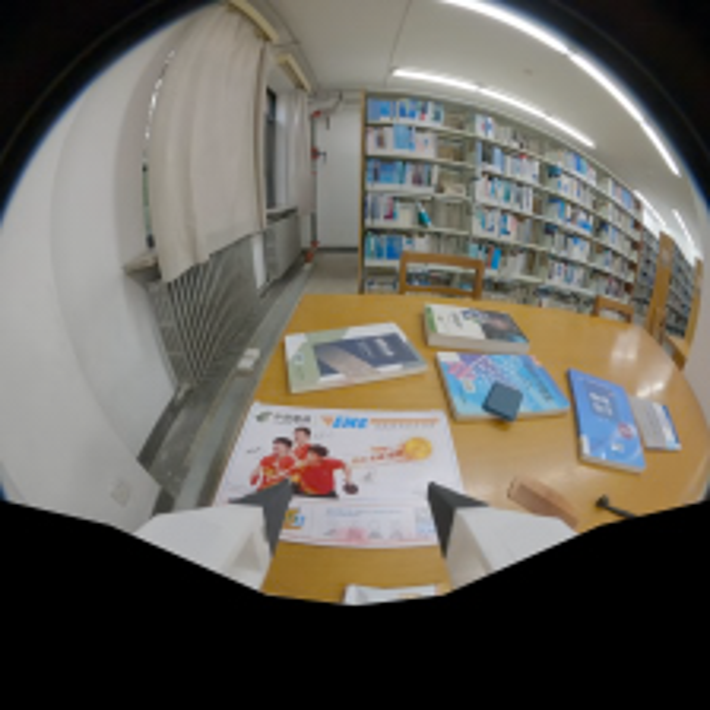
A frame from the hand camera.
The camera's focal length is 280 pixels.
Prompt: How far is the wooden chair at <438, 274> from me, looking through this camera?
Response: 2504 mm.

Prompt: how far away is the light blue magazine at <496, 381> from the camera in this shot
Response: 469 mm.

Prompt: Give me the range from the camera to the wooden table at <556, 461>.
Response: 328 mm.

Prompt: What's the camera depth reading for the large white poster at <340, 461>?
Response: 357 mm.

